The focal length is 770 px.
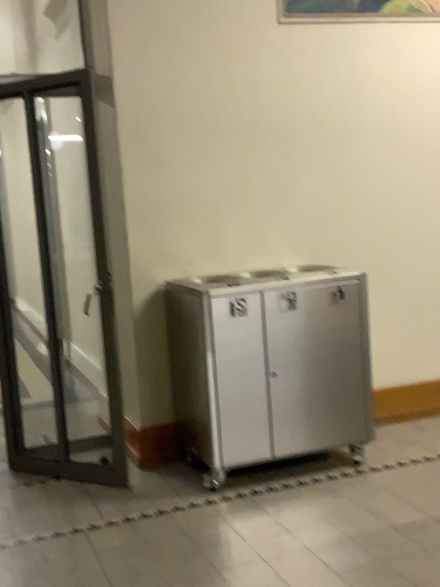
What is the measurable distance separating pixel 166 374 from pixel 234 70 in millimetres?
1713

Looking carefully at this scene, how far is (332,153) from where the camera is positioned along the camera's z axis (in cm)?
450

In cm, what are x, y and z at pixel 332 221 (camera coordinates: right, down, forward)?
(66, -42, 455)

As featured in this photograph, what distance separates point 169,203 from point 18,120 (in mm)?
1024

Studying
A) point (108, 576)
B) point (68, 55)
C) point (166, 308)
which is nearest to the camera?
point (108, 576)

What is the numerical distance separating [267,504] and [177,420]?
0.87m

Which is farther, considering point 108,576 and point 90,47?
point 90,47

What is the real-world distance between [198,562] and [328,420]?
3.76 ft

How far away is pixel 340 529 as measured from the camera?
3.31 metres

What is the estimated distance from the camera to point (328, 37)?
4427mm

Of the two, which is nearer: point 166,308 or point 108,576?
point 108,576

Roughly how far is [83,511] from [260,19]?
2.77 m

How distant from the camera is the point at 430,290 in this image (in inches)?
190

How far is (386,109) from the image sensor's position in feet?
15.1

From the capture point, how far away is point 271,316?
3784 millimetres

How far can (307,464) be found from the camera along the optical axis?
4038 millimetres

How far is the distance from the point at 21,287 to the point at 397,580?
249cm

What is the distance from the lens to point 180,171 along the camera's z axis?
418 cm

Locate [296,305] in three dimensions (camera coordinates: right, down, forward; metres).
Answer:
(0.37, 0.06, 3.83)

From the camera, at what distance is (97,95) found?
13.3ft

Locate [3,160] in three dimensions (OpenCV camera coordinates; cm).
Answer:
(-123, -75, 431)

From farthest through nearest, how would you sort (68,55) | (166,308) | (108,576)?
(68,55) → (166,308) → (108,576)
